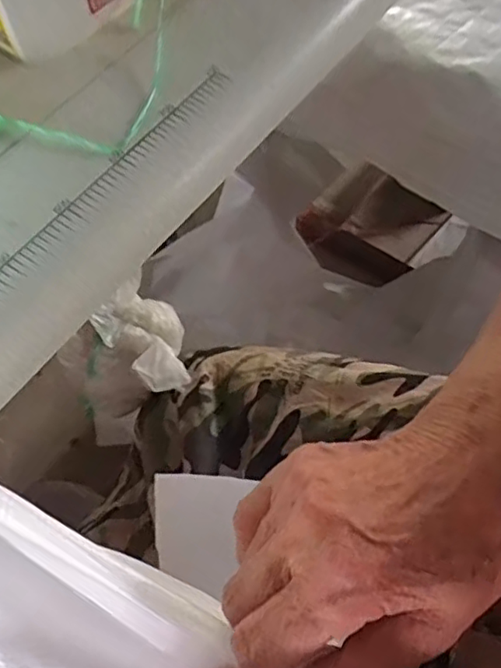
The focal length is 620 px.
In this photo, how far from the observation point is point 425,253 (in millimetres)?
1068

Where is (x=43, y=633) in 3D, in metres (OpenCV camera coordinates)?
(-0.072, 0.105, 0.218)

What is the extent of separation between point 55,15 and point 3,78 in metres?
0.06

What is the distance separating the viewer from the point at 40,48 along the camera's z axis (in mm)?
448

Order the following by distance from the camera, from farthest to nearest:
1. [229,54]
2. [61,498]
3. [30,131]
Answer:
1. [61,498]
2. [229,54]
3. [30,131]

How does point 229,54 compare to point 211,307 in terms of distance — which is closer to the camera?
point 229,54

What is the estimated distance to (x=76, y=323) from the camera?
1.223 ft

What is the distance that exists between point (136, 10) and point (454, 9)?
0.37 metres

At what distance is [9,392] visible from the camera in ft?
1.17

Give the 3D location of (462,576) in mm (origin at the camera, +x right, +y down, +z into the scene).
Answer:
(68, 78, 193)

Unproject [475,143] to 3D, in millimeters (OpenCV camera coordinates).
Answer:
(216, -181, 597)

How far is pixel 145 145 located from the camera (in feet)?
1.34

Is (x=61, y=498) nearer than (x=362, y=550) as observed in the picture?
No

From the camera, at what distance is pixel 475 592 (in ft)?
0.64

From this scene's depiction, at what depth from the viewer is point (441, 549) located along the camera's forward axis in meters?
0.19

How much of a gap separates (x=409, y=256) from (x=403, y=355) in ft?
0.76

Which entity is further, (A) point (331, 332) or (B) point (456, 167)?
(A) point (331, 332)

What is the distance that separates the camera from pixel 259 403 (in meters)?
0.52

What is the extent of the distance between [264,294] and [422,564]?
0.69 meters

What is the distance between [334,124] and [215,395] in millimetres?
331

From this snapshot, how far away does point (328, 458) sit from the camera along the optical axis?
22.7 centimetres

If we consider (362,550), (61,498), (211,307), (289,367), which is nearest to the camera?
(362,550)

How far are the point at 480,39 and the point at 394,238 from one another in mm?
447
